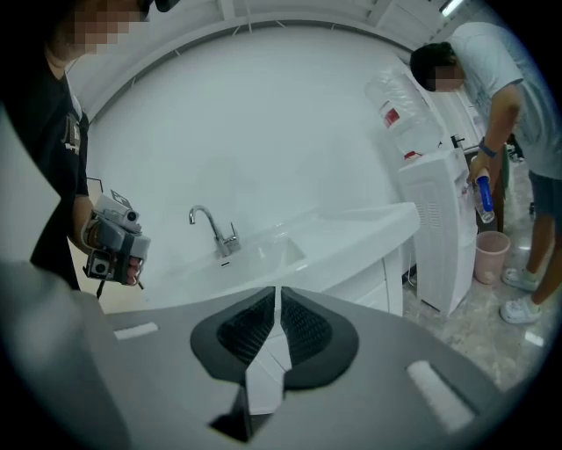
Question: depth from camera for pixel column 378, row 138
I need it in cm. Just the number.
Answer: 68.0

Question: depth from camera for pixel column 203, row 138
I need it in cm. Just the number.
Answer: 64.2

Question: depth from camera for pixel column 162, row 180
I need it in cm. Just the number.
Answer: 64.1

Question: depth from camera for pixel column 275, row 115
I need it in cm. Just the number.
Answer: 65.3

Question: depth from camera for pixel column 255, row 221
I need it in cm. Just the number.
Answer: 67.4

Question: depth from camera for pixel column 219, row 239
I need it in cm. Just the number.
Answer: 61.1

